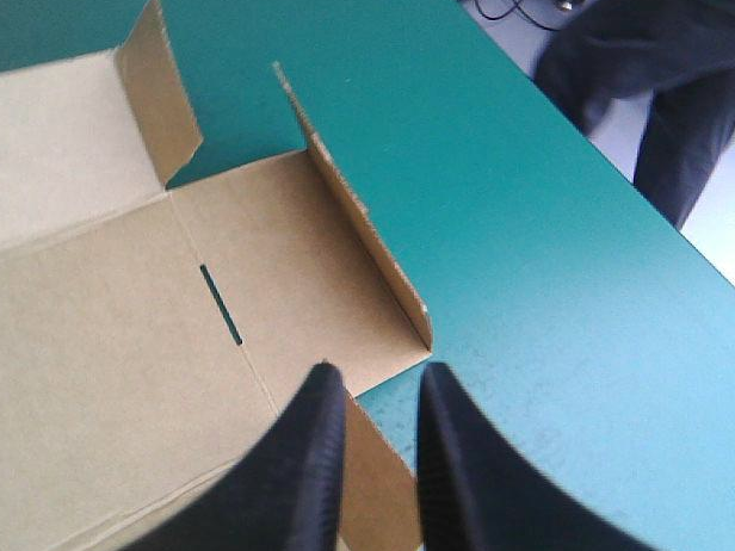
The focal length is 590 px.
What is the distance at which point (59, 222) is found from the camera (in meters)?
0.367

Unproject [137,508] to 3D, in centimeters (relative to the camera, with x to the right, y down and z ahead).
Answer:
(-11.6, 11.8, 30.8)

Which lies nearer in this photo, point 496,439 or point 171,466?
point 496,439

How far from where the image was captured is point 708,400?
40.6cm

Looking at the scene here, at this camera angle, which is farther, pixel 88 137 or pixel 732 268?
pixel 732 268

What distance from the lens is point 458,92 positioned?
1.659 ft

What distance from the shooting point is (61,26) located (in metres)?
0.448

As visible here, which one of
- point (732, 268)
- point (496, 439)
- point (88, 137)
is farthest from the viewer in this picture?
point (732, 268)

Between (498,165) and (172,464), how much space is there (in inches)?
12.64

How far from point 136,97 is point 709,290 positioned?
437 millimetres

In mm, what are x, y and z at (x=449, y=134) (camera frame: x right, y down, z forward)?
(67, -116, 479)

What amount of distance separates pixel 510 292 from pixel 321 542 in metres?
0.351

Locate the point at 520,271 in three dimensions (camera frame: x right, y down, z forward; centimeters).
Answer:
(11.1, -0.3, 42.8)

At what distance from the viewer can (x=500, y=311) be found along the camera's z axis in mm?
408

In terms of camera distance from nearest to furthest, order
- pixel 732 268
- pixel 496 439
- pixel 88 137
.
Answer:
1. pixel 496 439
2. pixel 88 137
3. pixel 732 268

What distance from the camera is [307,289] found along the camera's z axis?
0.384 metres

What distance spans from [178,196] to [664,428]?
354 mm

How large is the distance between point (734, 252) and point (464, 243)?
1.381 m

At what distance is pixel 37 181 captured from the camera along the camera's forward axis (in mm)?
364

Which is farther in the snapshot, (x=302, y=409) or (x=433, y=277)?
(x=433, y=277)

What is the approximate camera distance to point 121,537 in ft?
0.984

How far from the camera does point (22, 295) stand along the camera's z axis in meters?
0.344

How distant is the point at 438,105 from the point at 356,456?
30.8cm
